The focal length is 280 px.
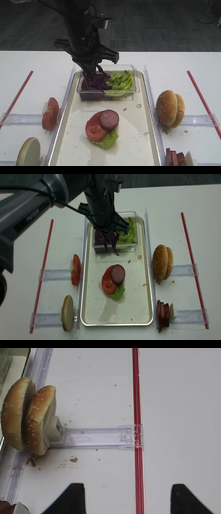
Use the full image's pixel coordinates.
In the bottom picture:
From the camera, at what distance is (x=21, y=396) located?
12.75 inches

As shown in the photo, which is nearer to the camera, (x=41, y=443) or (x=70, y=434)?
(x=41, y=443)

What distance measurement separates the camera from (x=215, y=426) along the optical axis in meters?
0.39

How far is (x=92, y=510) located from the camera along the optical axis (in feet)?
1.10

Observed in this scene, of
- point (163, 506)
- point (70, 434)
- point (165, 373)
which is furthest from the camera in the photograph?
point (165, 373)

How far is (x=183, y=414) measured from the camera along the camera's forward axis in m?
0.40

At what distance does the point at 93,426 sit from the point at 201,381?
18.9cm

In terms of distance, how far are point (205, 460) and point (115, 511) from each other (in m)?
0.13

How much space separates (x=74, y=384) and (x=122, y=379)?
7.9cm

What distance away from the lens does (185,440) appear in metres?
0.38

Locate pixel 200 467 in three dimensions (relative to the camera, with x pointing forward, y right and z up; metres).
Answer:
(0.350, 0.115, -0.047)

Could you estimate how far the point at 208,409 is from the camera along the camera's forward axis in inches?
15.90

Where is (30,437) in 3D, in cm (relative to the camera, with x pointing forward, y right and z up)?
(32.6, -9.1, -0.7)

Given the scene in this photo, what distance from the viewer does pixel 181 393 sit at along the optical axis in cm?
42.7

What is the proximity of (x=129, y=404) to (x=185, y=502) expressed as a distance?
33.2 cm

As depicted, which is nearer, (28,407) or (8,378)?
(28,407)

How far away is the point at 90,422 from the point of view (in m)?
0.41
